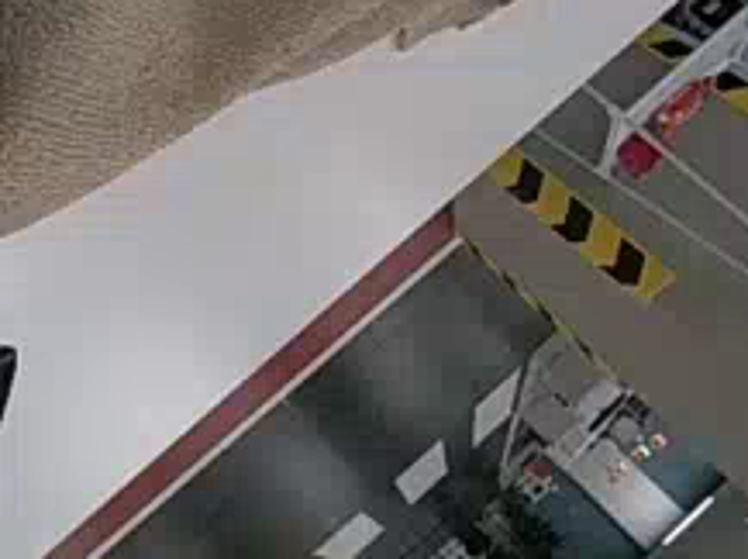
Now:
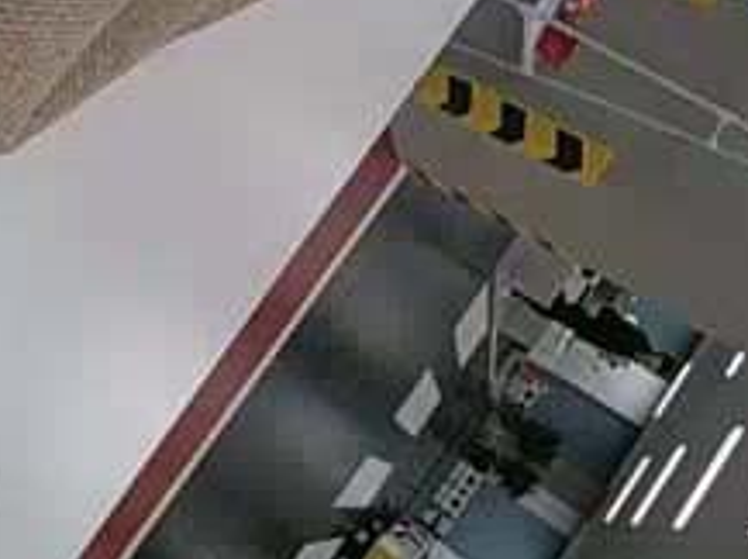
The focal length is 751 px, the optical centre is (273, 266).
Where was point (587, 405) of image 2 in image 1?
[595, 514]
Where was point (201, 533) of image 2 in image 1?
[175, 548]
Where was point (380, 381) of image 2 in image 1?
[389, 442]
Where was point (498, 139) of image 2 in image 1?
[559, 234]
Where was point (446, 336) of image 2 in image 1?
[466, 412]
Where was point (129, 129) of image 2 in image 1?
[137, 183]
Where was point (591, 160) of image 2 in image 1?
[649, 278]
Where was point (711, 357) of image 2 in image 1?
[732, 501]
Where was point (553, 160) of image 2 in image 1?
[611, 269]
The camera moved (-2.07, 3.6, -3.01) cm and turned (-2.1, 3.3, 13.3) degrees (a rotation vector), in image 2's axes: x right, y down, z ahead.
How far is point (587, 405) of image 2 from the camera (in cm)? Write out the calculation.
In image 1: (595, 514)
Lens distortion: small
Corrected for the turn = (595, 514) rotated by (2.1, -3.3, -13.3) degrees = (586, 406)
Disparity in x = 586 - 587 = -1 px, too small to triangulate
Estimated depth ≈ 1406.7 cm
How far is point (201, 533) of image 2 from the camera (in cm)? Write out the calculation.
In image 1: (175, 548)
Lens distortion: small
Corrected for the turn = (175, 548) rotated by (2.1, -3.3, -13.3) degrees = (197, 539)
Disparity in y = 539 - 533 = 6 px, too small to triangulate
Estimated depth ≈ 387.1 cm
